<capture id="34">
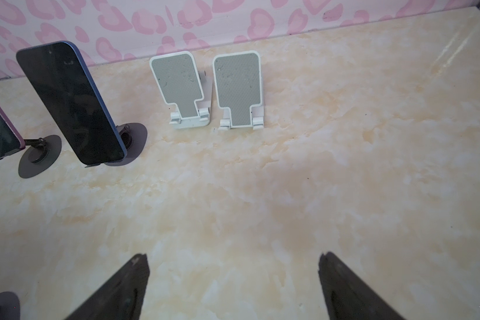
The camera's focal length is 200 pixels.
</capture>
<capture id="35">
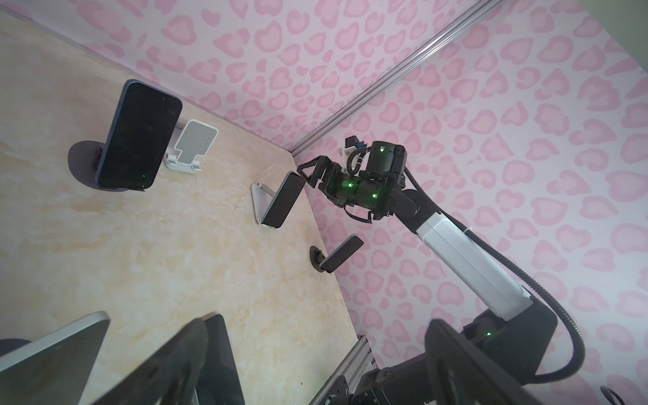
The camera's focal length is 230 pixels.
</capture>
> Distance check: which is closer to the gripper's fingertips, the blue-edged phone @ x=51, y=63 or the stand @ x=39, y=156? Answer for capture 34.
blue-edged phone
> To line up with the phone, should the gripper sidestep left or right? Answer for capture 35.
left
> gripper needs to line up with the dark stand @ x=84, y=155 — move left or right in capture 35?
left
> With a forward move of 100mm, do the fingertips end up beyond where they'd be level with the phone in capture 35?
no
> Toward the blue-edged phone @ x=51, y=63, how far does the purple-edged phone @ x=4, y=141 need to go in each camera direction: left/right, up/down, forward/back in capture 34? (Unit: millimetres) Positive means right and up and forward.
[+139, +79, -74]
